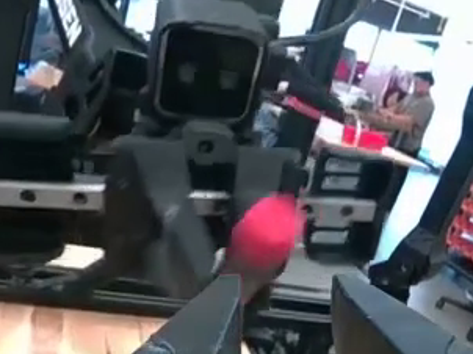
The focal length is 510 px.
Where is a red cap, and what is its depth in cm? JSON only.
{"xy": [267, 229], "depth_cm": 12.0}
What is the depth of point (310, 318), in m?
0.73
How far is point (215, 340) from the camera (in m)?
0.07
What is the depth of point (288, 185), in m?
0.22
